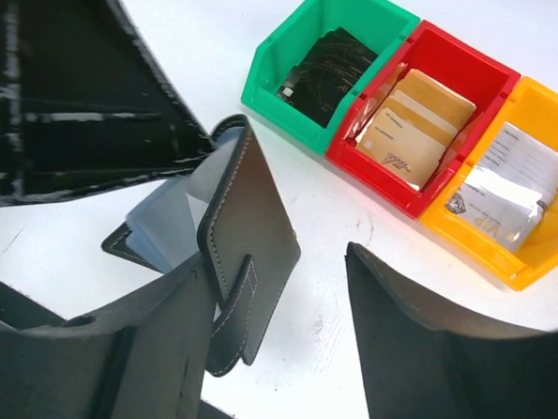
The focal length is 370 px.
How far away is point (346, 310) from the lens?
381 millimetres

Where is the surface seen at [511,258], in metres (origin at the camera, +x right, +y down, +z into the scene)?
(0.224, 0.047, 0.345)

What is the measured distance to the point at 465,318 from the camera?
0.076 metres

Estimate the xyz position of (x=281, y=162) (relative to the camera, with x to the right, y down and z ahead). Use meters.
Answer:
(0.004, -0.055, 0.435)

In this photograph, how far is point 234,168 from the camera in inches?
5.92

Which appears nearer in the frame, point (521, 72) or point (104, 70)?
point (104, 70)

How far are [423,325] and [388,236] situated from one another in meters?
0.345

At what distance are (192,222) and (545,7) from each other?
1.947 feet

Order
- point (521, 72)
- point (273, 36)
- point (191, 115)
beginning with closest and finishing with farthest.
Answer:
point (191, 115) < point (273, 36) < point (521, 72)

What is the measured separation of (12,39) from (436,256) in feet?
1.299

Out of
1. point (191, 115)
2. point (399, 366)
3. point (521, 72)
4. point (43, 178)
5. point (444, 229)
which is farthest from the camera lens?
point (521, 72)

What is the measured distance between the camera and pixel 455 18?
489 millimetres

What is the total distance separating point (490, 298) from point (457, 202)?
106 mm

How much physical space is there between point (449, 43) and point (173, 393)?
1.379 feet

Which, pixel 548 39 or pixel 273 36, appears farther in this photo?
pixel 548 39

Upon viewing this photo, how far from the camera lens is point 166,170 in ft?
0.460

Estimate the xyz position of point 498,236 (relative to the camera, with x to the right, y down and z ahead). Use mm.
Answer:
(234, 28, 382)

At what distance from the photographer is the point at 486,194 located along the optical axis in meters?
0.390

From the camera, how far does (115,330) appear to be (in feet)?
0.218

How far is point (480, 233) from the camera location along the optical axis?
0.353 m

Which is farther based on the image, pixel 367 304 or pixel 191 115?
pixel 191 115

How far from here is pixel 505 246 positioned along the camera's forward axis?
38.0 centimetres

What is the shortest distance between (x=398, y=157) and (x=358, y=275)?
321mm
